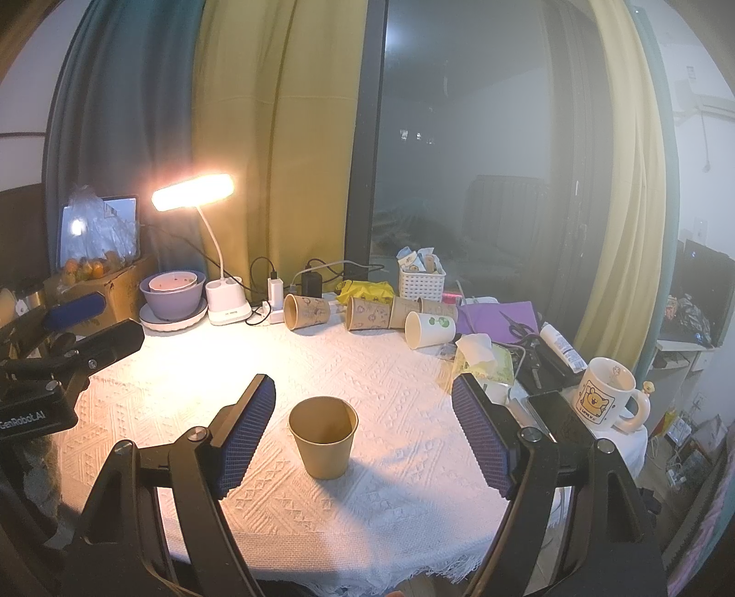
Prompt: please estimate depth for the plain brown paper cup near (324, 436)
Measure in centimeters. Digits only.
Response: 29

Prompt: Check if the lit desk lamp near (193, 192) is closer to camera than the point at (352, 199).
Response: yes

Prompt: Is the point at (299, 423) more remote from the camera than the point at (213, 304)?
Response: no

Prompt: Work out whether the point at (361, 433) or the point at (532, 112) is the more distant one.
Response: point at (532, 112)

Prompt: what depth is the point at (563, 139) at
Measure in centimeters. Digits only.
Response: 78

